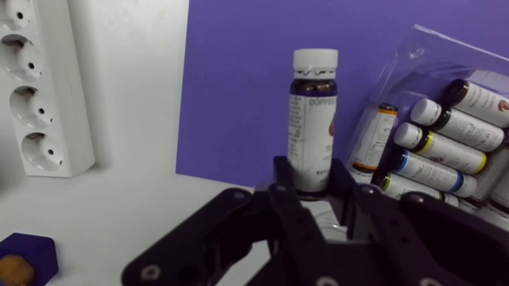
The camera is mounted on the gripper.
**From this photo, how wide is the bottle at <313, 89>? Use a full sentence.**
The true width of the bottle at <313, 89> is 22 millimeters.

**Tell me how long the bottle at <313, 89> is, end to end. Use a full sentence.**
In the real world, the longest dimension of the bottle at <313, 89> is about 76 millimeters.

**How far from the camera would you say the bottle at <313, 89> is? Use a full sentence.**
Relative to the camera, the bottle at <313, 89> sits at a depth of 139 millimeters.

